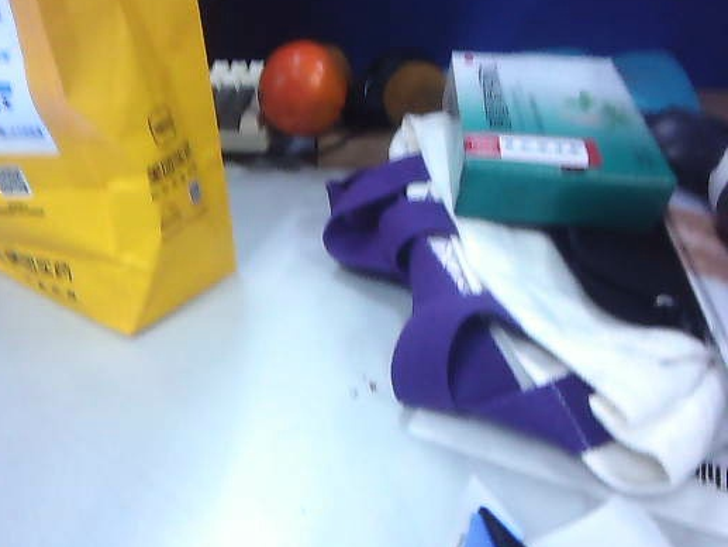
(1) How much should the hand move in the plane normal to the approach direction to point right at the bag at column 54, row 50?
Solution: left 0.100 metres; up 0.015 metres
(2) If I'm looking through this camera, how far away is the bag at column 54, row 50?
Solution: 0.290 metres
